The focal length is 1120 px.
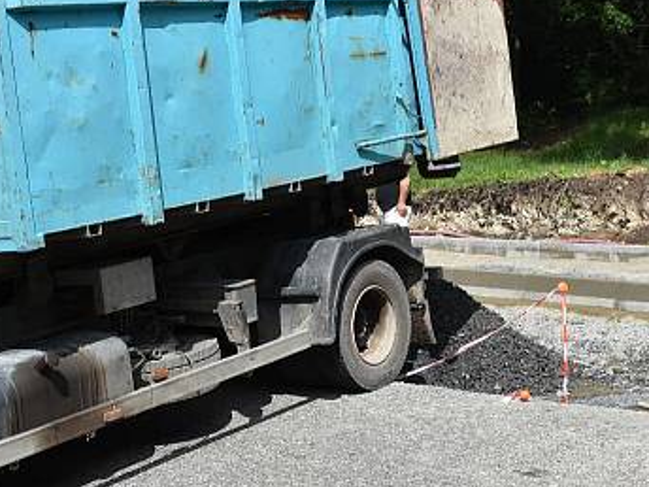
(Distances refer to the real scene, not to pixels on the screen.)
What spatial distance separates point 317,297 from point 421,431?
114 centimetres

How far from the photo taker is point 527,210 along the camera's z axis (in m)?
16.1

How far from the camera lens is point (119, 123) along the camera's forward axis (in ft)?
19.4

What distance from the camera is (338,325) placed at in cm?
752

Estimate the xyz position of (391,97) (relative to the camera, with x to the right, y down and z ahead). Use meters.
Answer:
(0.48, -1.04, 7.97)

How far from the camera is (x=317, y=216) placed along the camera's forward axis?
8.13 metres

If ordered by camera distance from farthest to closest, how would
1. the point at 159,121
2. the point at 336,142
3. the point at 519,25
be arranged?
the point at 519,25 → the point at 336,142 → the point at 159,121

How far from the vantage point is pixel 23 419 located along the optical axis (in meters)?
5.65

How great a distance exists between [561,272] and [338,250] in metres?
4.59

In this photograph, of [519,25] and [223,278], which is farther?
[519,25]

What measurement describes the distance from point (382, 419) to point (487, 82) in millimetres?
3024

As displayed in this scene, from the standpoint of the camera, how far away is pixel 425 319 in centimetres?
843

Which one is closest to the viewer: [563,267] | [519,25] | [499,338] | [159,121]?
[159,121]

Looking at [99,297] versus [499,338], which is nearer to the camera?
[99,297]

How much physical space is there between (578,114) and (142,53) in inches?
908

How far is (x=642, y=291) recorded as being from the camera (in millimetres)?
10535

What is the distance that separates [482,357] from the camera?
28.4 ft

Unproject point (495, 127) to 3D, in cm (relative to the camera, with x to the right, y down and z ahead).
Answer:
(135, -92, 888)

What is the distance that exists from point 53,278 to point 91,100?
110 cm

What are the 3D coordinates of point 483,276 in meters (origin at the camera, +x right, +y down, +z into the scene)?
(1.67, 0.34, 11.78)

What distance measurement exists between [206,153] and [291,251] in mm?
1404

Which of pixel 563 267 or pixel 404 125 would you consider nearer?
pixel 404 125

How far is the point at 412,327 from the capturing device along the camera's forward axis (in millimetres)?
8442
